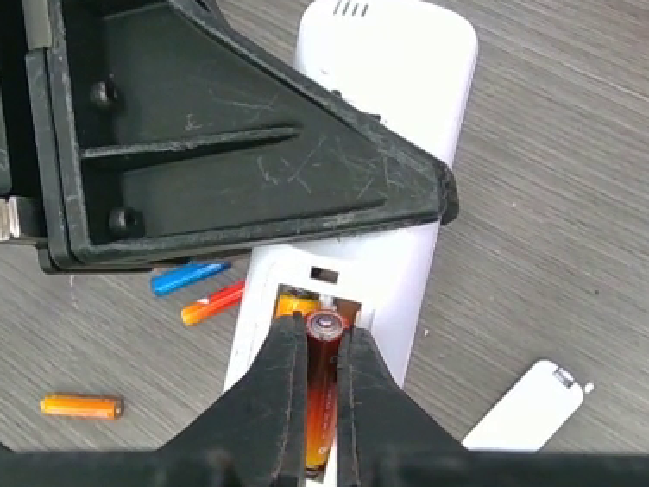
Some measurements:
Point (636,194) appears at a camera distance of 32.8 cm.
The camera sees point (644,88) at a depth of 33.9 cm.
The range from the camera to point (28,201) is 14.6 cm.
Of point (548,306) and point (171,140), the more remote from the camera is point (548,306).
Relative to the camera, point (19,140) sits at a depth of 15.4 cm.
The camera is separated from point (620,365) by 31.1 cm.
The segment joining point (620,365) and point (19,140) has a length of 27.2 cm.
